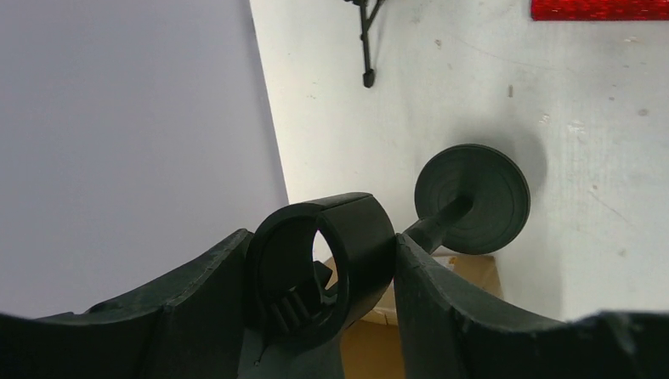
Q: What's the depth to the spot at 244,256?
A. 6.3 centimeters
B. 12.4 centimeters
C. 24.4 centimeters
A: B.
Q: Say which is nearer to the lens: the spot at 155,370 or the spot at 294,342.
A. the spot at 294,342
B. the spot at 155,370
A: B.
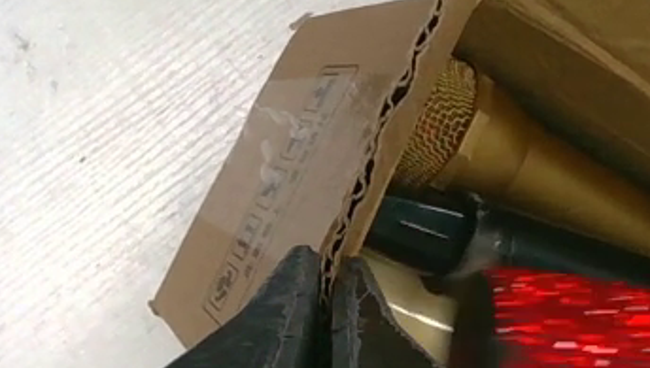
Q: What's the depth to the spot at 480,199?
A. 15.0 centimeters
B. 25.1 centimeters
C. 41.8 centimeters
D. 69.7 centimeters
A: B.
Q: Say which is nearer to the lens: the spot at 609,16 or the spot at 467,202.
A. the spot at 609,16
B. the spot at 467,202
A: A.
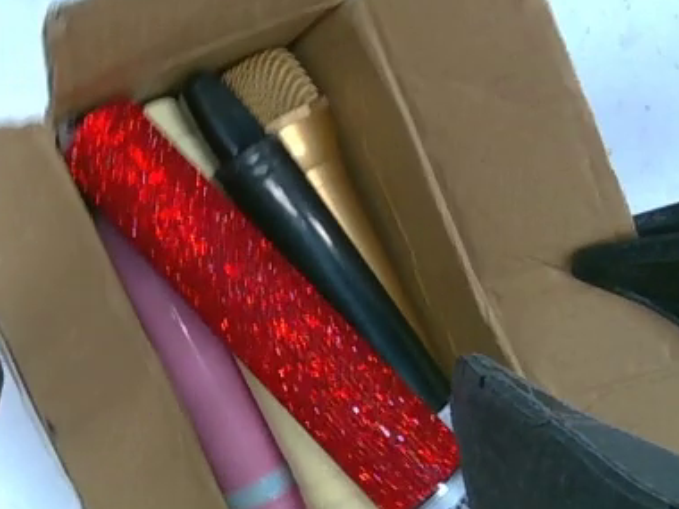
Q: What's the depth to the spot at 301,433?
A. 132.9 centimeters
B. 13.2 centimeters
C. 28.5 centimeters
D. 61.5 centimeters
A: C.
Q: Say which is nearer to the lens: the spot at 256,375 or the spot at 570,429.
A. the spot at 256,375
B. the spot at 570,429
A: B.
